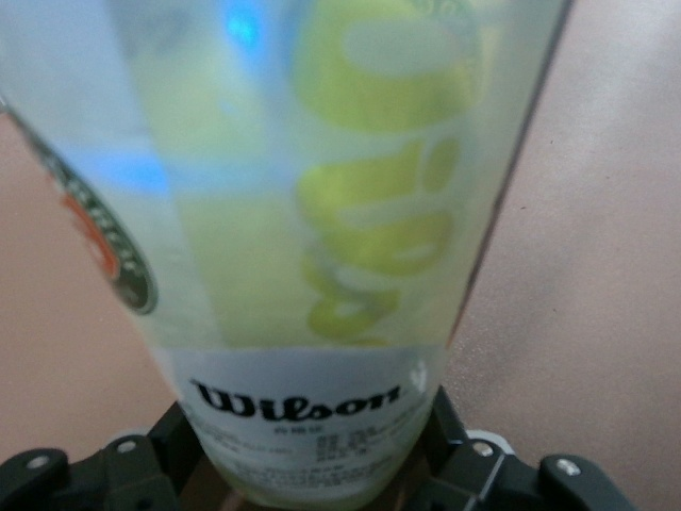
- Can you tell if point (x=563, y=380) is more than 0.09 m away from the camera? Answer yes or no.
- yes
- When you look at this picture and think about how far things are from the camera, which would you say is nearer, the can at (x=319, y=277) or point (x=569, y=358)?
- The can at (x=319, y=277) sits closer.
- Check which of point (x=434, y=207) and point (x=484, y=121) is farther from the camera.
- That's point (x=484, y=121).
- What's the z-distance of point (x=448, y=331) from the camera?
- 0.144 m, roughly.
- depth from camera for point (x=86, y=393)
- 0.158 m.
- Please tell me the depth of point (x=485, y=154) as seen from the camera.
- Around 0.162 m.
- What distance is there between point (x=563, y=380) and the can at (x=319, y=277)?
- Just about 0.135 m.
